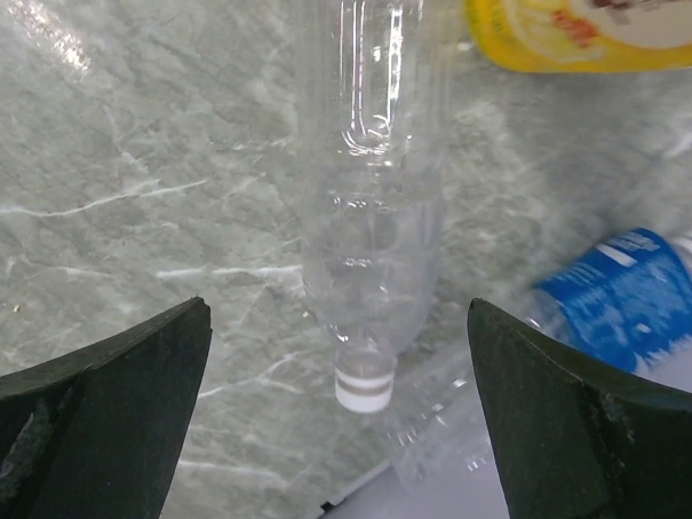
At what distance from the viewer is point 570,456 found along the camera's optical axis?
78 mm

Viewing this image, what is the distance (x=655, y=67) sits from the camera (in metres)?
0.132

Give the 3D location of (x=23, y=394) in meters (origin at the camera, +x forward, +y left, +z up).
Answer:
(0.072, 0.051, -0.022)

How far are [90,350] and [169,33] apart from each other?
0.152 metres

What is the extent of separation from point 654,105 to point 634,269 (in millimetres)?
89

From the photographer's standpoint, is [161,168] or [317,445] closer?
[161,168]

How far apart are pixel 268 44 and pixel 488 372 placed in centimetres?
16.6

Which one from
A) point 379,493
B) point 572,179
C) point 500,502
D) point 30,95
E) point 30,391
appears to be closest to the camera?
point 30,391

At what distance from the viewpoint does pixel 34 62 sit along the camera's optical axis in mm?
193

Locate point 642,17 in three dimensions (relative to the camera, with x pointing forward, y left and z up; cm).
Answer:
(11.0, -7.5, 6.1)

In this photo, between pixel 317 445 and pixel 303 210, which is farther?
pixel 317 445

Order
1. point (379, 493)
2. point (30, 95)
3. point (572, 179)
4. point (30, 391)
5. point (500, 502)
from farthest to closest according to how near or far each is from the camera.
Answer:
point (379, 493), point (500, 502), point (572, 179), point (30, 95), point (30, 391)

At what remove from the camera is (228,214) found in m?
0.227

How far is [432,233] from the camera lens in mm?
243

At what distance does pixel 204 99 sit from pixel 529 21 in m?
0.139

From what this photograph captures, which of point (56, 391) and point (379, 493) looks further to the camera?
point (379, 493)

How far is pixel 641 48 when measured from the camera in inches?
4.80

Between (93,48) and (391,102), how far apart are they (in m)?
0.134

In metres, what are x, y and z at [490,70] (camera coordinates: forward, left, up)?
(0.214, -0.070, 0.091)

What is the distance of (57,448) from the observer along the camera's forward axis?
7.5 cm

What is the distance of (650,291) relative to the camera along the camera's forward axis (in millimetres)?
217

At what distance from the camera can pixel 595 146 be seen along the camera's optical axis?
0.770 feet

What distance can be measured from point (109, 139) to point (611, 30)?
202 millimetres
